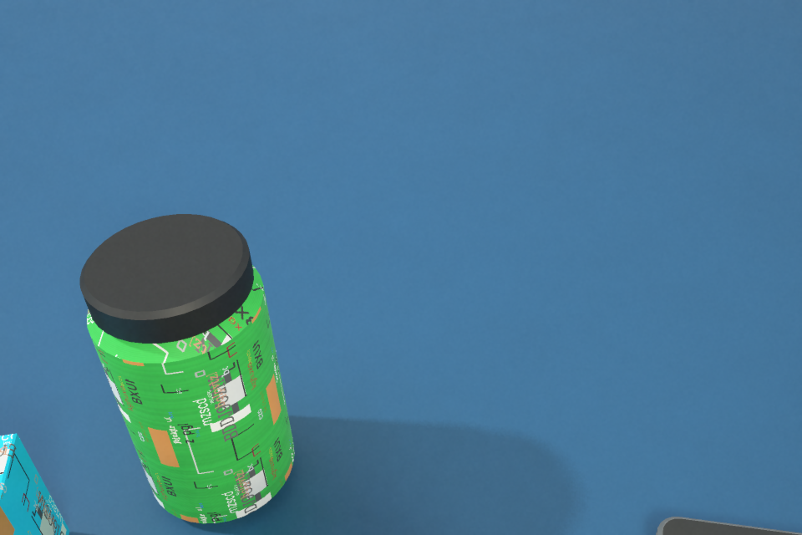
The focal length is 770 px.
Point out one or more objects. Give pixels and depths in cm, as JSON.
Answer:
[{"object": "jar", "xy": [191, 364], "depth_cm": 27.1}]

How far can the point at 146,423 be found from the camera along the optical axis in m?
0.291

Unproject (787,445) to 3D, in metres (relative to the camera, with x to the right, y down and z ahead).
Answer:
(0.179, 0.082, 0.358)

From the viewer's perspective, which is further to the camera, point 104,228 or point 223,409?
point 104,228

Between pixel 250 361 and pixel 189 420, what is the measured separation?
3.1cm

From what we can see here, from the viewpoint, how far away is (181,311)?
0.260m

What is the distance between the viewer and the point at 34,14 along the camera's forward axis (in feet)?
2.666

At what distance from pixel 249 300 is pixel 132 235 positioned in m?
0.052

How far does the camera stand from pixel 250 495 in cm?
32.6

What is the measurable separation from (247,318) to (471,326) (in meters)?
0.173

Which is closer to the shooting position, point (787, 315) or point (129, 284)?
point (129, 284)

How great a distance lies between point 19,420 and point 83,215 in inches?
7.02

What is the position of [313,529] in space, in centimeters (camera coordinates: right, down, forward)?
(-3.7, 11.2, 33.2)

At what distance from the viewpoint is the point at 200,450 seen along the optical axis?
298 millimetres

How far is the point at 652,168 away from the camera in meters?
0.544

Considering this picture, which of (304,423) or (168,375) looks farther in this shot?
(304,423)

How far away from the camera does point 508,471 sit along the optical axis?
352mm

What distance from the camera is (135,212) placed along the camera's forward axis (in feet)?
1.714
